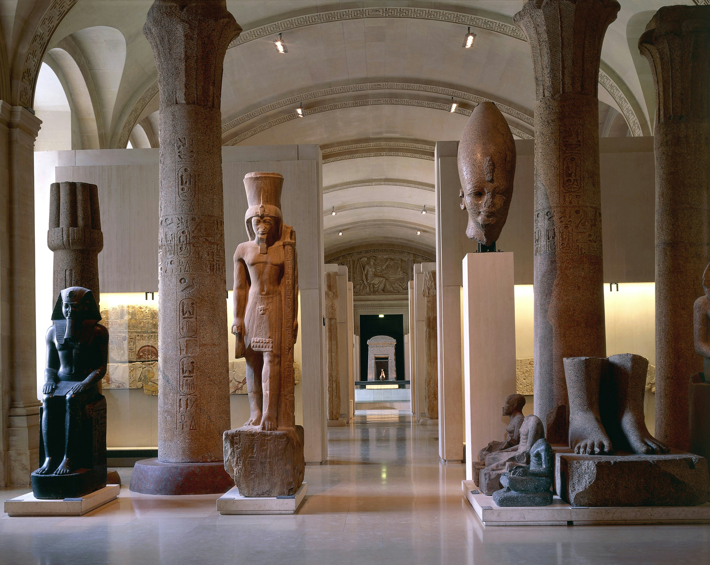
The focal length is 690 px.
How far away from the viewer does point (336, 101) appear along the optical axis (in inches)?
706

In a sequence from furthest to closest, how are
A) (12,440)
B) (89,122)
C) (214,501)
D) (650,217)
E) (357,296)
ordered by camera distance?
(357,296), (89,122), (650,217), (12,440), (214,501)

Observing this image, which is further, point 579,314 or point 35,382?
point 35,382

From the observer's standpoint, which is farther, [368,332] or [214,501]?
[368,332]

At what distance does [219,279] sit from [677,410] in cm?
557

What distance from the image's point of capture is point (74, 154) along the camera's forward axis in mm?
10641

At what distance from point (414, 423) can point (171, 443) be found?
30.4ft

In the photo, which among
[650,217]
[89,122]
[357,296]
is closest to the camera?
[650,217]

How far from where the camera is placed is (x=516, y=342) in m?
11.2

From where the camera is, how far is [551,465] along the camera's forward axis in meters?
6.02

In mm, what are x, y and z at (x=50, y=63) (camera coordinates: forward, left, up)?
(12922, 5709, 4104)

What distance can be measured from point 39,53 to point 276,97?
26.8 ft

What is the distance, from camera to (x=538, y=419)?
21.0 feet

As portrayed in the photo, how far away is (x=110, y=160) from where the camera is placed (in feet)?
34.9

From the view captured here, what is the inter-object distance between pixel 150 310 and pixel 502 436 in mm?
6157

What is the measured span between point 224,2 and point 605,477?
665cm

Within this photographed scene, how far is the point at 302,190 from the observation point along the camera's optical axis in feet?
33.9

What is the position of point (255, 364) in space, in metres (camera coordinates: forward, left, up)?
(6.89, 1.00, -0.82)

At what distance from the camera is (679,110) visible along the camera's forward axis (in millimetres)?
8547

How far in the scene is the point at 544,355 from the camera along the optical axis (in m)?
7.42

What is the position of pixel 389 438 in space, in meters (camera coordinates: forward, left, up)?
(13.08, -0.66, -2.96)

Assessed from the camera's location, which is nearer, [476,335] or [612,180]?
[476,335]

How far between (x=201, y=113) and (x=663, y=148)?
18.6 feet
